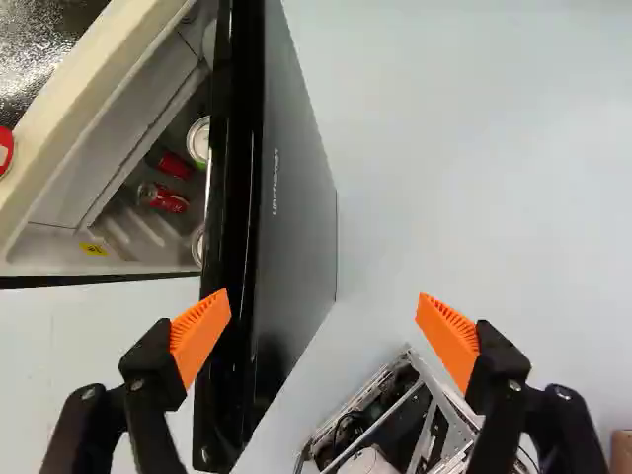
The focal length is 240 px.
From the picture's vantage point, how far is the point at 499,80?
0.949 m

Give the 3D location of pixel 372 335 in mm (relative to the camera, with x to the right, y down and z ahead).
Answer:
(181, 338, 903)

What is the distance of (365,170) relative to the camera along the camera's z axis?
98.1 cm

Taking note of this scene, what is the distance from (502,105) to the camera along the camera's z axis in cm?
93.9

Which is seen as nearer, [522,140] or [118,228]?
[118,228]

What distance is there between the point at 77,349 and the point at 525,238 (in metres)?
1.992

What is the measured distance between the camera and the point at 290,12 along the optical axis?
1105 millimetres

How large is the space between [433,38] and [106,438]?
4.741ft

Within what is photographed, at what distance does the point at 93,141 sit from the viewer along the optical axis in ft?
0.995

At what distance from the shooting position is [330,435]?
0.811 meters

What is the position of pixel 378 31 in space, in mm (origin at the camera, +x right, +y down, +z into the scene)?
(237, -958, 1037)

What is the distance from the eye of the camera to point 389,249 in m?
0.932

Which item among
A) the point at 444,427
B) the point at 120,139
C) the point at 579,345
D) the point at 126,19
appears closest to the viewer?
the point at 126,19

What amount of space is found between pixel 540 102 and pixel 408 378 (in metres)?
1.179

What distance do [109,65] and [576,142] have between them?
1.375 m

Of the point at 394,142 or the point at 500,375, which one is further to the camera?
the point at 394,142

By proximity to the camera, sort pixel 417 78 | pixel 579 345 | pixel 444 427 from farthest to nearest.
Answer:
pixel 417 78, pixel 579 345, pixel 444 427

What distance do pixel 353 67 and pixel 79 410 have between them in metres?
1.296

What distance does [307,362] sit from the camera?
0.926 meters

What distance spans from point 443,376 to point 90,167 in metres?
1.101

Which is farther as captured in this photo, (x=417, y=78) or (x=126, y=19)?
(x=417, y=78)

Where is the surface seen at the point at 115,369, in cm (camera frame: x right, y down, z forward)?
(-94.1, 55.1, 103.8)

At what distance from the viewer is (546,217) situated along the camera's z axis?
34.53 inches
